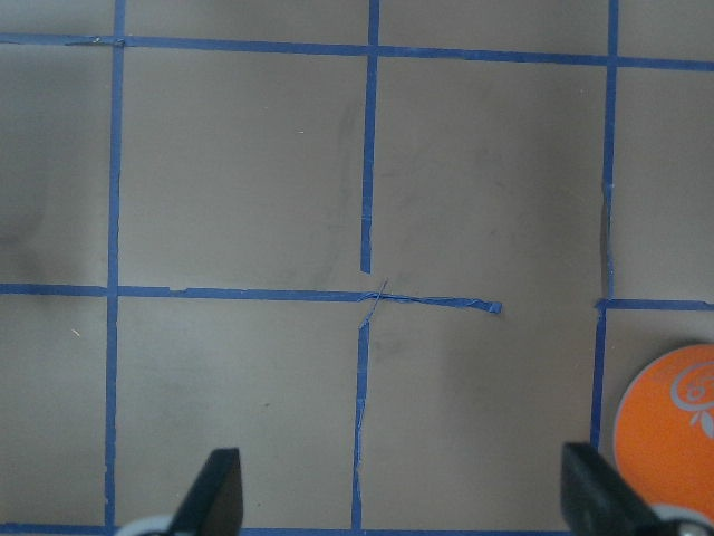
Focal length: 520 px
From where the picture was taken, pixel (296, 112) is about 50 centimeters away.
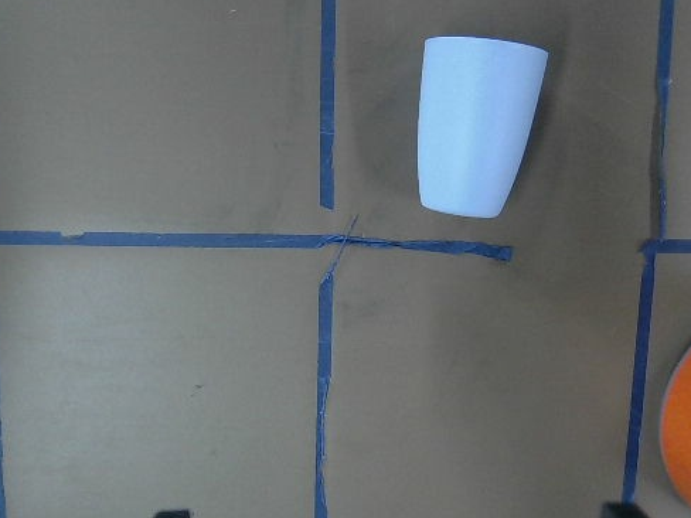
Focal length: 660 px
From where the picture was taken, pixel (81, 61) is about 46 centimeters away.
